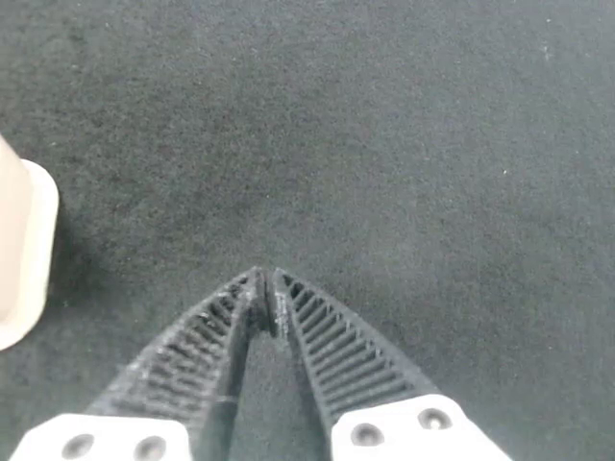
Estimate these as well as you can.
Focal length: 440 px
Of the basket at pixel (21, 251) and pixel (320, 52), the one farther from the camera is pixel (320, 52).
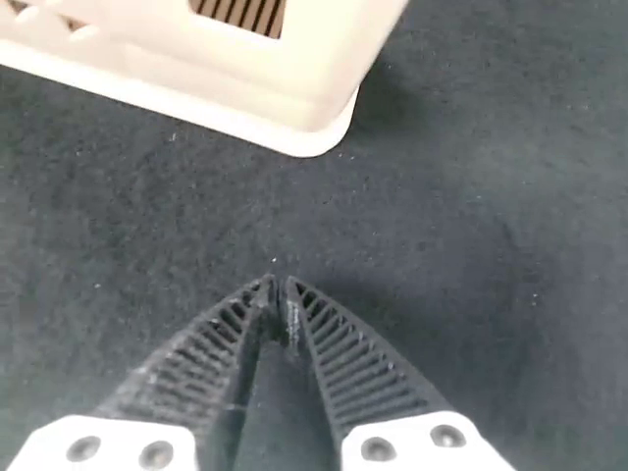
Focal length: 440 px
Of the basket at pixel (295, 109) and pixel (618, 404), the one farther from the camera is pixel (618, 404).
